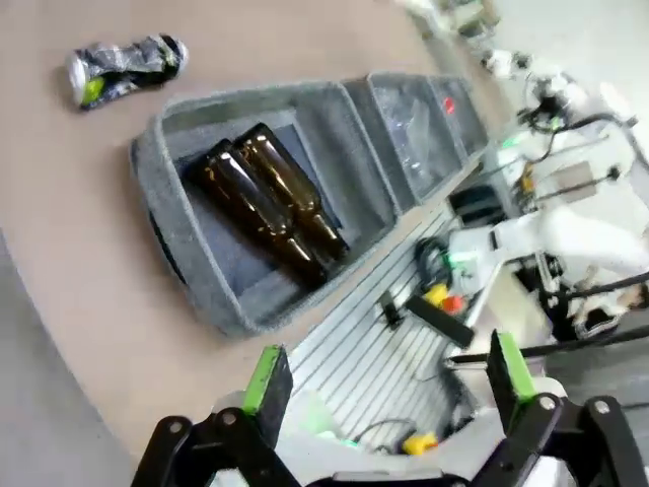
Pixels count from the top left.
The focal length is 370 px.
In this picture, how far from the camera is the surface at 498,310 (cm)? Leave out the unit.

106.7

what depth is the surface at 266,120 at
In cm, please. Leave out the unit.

45.6

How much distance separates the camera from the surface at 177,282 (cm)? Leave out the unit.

34.0

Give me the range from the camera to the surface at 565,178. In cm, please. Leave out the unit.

229.2

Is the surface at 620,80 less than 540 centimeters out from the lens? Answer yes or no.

yes

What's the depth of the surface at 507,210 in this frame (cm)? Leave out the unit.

194.3

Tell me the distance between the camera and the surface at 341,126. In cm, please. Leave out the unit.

48.2

